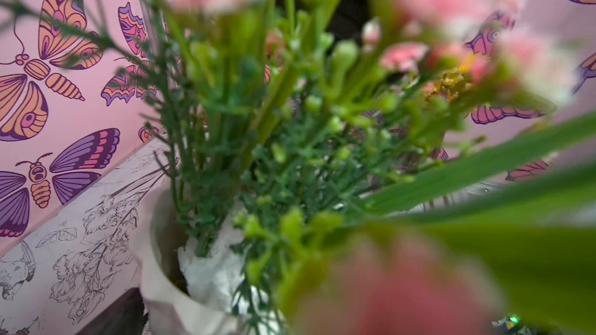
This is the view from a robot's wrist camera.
Prompt: Determine whether the pink plant @ (401, 327) is within 4.5 centimeters of the end-effector fingertips. Reply YES or NO.
Response: NO

